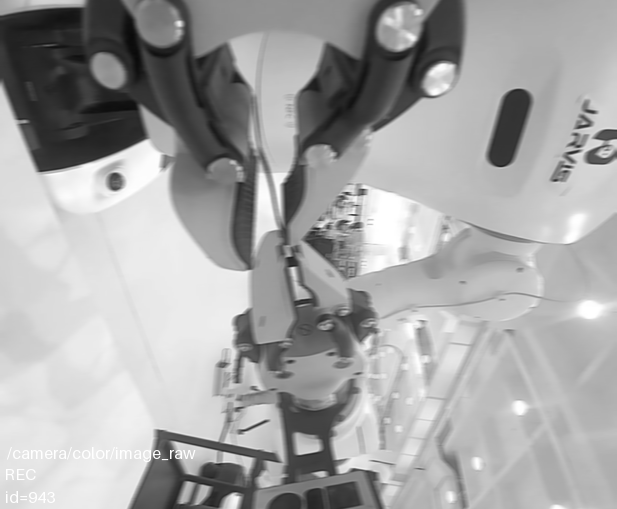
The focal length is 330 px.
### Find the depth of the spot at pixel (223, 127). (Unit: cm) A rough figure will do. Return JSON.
{"value_cm": 8}

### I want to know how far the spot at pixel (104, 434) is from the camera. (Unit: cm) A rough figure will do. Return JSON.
{"value_cm": 37}

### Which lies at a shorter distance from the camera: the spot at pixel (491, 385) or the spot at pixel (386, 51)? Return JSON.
{"value": "spot at pixel (386, 51)"}

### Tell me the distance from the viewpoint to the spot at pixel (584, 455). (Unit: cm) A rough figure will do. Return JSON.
{"value_cm": 330}

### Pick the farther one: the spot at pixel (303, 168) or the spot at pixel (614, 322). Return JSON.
{"value": "spot at pixel (614, 322)"}

